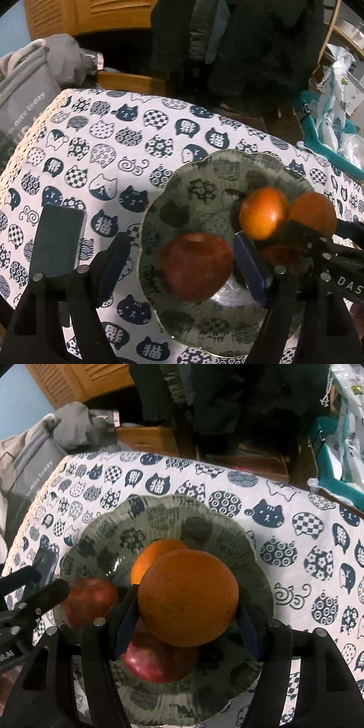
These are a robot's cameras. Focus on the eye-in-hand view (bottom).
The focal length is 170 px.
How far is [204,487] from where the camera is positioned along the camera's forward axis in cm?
21.5

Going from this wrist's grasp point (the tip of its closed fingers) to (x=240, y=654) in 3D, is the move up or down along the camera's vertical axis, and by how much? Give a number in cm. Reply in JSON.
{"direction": "down", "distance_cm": 7.0}

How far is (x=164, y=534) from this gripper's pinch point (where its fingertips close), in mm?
108

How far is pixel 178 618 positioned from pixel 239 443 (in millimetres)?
682

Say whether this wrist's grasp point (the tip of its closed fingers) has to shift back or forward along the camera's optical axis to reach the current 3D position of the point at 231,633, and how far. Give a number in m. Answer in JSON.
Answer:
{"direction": "forward", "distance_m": 0.023}

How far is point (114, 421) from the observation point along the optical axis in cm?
60.7

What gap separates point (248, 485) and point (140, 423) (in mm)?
706

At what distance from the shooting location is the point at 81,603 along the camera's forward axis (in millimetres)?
147

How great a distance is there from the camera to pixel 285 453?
0.454 metres

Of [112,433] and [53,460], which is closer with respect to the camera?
[53,460]

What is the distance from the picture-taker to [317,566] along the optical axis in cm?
13.7

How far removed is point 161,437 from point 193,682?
726 millimetres

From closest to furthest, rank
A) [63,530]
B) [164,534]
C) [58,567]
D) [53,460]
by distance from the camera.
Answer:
[164,534]
[58,567]
[63,530]
[53,460]

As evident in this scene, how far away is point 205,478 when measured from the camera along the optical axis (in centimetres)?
21.5

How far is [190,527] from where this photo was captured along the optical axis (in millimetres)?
212

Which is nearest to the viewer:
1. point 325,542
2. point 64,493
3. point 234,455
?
point 325,542

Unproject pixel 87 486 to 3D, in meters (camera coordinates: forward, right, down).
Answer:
(0.285, -0.184, -0.115)

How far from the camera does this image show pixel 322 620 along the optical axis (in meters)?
0.120

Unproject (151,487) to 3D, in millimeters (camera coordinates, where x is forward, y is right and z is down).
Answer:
(238, -44, -84)

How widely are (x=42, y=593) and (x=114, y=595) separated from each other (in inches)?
3.45

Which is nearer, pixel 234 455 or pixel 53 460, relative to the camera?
pixel 53 460

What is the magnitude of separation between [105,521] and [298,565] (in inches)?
9.64

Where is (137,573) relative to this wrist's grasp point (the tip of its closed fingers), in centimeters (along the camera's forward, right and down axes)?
(2.1, -4.4, -1.2)

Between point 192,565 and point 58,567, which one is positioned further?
point 58,567

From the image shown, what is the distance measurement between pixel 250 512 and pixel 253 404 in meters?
0.343

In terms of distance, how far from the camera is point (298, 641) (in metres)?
0.060

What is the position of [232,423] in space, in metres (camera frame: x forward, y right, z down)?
(0.313, 0.114, -0.280)
